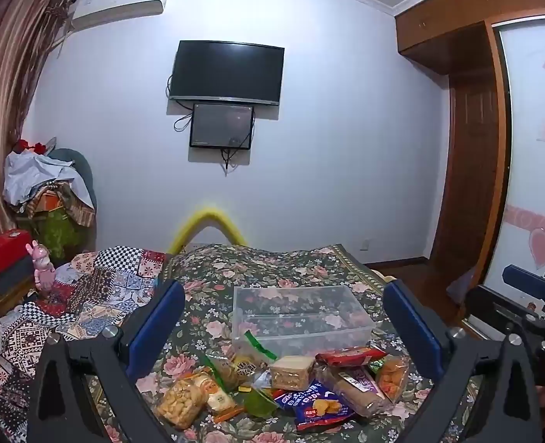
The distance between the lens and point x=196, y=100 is 52.7 in.
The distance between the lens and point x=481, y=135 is 54.3 in.
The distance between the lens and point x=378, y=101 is 63.9 in.
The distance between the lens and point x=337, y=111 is 62.4 in.
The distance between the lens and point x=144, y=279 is 35.5 in.
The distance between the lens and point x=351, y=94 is 61.8 in.
